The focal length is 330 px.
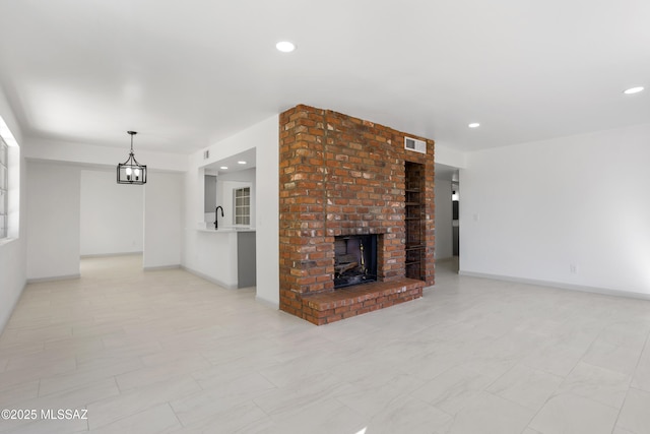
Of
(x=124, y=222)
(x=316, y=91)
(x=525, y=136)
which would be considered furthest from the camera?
(x=124, y=222)

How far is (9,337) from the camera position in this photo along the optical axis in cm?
314

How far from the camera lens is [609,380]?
2309mm

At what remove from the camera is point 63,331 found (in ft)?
10.9

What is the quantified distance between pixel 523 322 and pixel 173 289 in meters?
4.83

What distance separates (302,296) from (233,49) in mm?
2471

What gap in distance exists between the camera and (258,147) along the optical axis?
14.6 feet

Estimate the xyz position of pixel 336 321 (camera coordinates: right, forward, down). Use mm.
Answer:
(125, 3572, 1117)

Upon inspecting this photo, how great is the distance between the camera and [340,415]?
1.91m

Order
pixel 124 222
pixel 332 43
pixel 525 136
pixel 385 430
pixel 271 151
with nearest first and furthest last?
1. pixel 385 430
2. pixel 332 43
3. pixel 271 151
4. pixel 525 136
5. pixel 124 222

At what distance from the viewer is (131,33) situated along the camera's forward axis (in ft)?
7.34

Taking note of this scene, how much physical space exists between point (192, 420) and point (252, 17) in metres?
2.40

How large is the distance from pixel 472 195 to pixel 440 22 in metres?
4.85

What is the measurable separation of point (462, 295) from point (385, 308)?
143cm

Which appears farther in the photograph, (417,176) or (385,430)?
(417,176)

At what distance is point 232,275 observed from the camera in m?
5.29

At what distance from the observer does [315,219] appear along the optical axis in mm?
3762

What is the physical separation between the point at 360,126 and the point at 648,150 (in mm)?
3917

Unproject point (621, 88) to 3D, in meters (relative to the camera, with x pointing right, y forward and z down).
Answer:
(2.88, 3.25, -1.24)

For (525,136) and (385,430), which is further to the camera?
(525,136)

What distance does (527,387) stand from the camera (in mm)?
2211

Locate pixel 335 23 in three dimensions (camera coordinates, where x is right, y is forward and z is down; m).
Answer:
(0.07, 2.14, -1.24)
